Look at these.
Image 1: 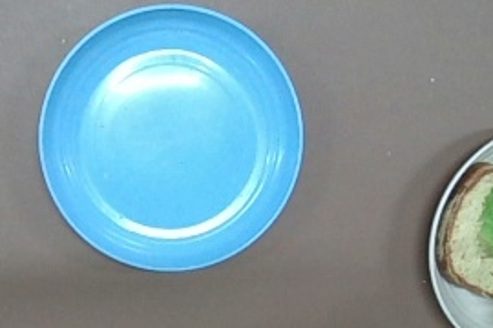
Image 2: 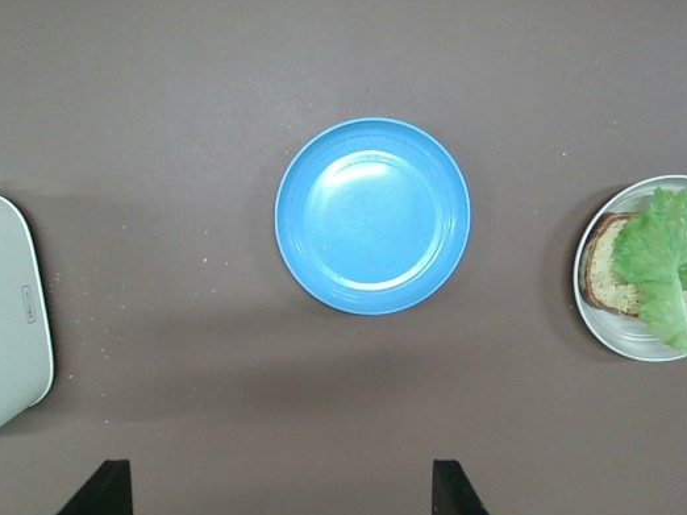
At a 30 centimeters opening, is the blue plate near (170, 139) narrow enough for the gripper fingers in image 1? Yep.
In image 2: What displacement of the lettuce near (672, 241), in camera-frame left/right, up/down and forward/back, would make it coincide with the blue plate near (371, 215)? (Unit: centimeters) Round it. 30 centimeters left; 3 centimeters up; 3 centimeters forward.
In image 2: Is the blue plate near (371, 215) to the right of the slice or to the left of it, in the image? Left.
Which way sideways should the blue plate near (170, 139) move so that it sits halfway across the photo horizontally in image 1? Right.
